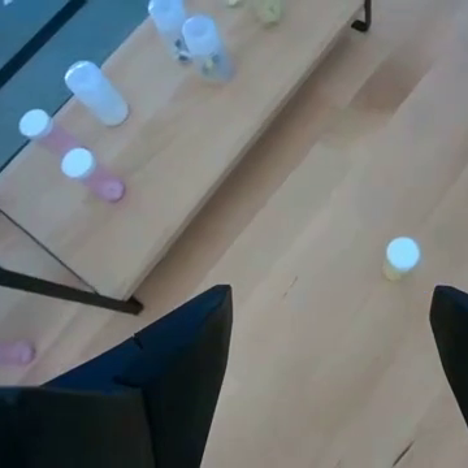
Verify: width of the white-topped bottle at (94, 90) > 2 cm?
Yes.

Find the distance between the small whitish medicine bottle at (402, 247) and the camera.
The camera is 34.3 cm from the small whitish medicine bottle at (402, 247).

